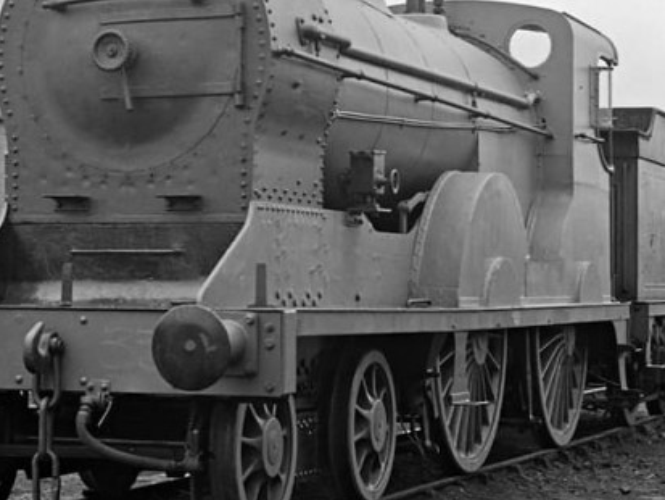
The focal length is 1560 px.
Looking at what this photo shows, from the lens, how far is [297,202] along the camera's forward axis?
8612mm

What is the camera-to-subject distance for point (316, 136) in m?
8.75

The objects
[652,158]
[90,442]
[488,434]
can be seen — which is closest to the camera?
[90,442]

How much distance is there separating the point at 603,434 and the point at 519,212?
120 inches

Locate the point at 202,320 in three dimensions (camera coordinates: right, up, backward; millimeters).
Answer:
(-594, -319, -7107)

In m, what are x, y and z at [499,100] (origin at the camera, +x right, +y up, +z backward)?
(1.27, 1.13, -11.80)

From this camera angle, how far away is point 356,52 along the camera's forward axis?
9.18 metres

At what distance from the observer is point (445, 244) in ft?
32.9

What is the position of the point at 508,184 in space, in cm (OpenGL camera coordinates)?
(122, 45, -1088)

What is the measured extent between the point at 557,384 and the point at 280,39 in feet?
17.2

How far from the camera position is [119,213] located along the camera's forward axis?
850cm

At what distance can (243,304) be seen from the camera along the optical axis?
7934 millimetres

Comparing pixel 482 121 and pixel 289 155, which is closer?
pixel 289 155

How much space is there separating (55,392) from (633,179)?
8.45m

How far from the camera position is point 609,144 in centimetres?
1404

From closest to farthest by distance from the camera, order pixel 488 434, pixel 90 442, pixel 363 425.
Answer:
pixel 90 442
pixel 363 425
pixel 488 434

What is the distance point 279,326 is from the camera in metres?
7.39

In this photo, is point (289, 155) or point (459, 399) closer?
point (289, 155)

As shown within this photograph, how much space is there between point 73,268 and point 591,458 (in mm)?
5349

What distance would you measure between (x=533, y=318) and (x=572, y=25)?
2.74 meters

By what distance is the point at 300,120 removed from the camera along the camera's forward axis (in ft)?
28.0

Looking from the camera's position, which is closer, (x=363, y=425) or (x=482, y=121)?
(x=363, y=425)

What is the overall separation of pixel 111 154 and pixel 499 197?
3.22 metres
